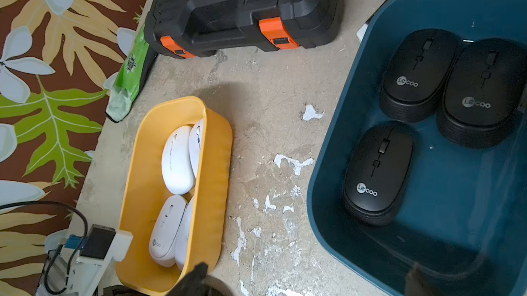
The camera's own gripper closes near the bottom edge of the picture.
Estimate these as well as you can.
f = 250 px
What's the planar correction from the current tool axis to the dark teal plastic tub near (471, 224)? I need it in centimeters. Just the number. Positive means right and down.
(+15.1, +7.5)
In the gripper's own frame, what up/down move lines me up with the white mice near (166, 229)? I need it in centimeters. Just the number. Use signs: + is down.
+19.0
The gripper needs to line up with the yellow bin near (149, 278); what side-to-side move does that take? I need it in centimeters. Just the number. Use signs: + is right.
-21.4
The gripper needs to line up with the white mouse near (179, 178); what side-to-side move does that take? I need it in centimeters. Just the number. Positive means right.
-19.0
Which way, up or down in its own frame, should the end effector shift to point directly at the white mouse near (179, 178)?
down
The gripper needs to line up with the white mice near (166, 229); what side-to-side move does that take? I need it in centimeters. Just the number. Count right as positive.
-20.2
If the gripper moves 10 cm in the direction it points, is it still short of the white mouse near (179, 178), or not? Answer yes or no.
yes
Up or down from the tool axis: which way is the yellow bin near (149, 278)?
down
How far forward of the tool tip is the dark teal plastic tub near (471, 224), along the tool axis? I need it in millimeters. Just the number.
109
